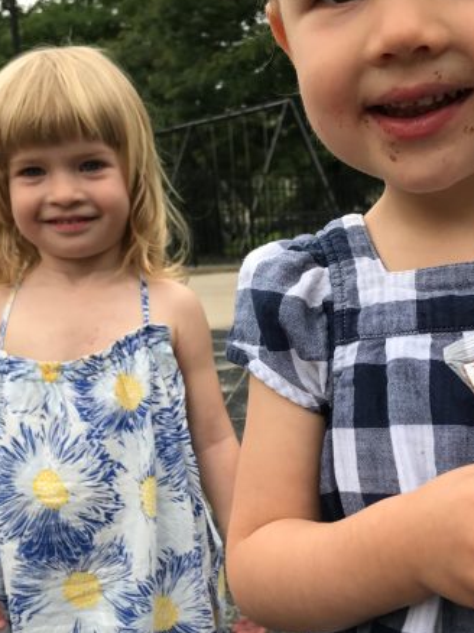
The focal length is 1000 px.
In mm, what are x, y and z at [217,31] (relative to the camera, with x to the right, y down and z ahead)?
(-417, -6168, 22101)

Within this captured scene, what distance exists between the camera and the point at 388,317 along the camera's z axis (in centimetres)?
103

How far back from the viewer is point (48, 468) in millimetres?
1807

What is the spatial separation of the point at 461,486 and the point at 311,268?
350mm

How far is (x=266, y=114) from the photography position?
17.6 metres

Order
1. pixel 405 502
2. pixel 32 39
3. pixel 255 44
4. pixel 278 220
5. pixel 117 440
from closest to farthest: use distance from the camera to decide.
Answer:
pixel 405 502
pixel 117 440
pixel 278 220
pixel 255 44
pixel 32 39

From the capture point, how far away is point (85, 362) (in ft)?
6.12

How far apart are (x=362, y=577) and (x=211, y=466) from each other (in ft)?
3.56

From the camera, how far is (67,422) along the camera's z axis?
1827mm

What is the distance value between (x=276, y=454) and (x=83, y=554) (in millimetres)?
857

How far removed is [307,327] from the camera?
1.07 m

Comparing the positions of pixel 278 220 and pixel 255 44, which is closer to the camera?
pixel 278 220

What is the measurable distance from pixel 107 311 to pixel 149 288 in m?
0.10

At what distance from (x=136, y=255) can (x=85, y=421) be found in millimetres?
412

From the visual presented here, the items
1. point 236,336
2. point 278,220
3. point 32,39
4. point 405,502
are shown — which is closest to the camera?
point 405,502

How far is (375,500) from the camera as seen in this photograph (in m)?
1.01

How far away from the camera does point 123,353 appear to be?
1881 millimetres

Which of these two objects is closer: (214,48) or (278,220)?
(278,220)

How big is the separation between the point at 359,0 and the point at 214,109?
21183mm

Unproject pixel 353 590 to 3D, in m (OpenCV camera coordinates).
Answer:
(0.11, 0.26, 0.93)

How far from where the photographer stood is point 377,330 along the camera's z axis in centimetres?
104

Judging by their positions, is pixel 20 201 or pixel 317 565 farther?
pixel 20 201

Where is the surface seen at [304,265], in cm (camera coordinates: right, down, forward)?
(7, -6, 110)
